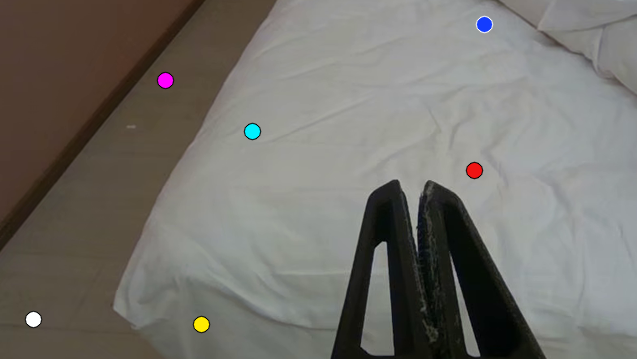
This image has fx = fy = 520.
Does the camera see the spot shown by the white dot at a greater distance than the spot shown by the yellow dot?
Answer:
yes
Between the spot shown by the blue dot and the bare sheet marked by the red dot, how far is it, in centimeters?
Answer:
35
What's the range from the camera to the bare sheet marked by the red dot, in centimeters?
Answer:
50
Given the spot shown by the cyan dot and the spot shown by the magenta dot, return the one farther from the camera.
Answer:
spot shown by the magenta dot
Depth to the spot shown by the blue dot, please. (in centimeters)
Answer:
77
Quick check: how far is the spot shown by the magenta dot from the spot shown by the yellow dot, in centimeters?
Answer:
148
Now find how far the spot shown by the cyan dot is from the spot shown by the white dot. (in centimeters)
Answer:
82
